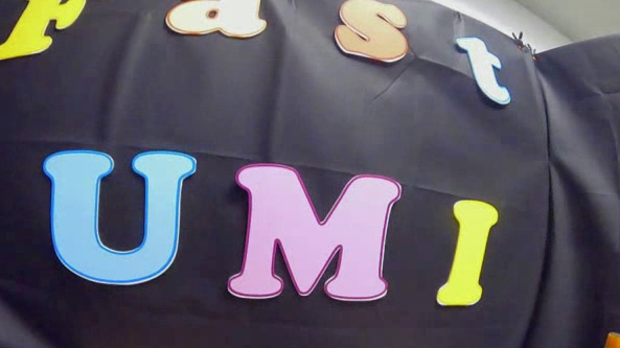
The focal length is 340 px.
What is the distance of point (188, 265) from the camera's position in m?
0.60

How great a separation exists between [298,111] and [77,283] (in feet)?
2.06

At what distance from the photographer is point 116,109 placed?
0.60 metres

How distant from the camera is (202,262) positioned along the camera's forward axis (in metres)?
0.61

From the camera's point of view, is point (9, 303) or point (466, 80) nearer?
point (9, 303)

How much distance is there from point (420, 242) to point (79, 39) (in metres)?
0.98

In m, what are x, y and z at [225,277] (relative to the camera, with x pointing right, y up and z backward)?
(-0.168, -0.232, -0.620)

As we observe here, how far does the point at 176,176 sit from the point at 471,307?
0.81 m

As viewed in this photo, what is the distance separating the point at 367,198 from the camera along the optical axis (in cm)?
70.7

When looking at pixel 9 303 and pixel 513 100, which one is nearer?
pixel 9 303

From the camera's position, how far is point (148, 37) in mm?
649

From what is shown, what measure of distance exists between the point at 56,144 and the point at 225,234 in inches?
17.00

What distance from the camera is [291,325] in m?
0.64

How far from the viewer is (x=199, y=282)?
23.87 inches

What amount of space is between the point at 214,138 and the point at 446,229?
575mm

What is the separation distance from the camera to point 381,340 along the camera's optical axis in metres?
0.68

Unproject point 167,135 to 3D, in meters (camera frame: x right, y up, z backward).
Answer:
(-0.279, 0.098, -0.627)

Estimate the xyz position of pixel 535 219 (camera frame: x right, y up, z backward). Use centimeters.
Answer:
(69.8, -11.3, -85.4)

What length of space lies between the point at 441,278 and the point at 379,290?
177 mm

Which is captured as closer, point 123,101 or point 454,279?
point 123,101

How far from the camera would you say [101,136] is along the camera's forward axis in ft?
1.94
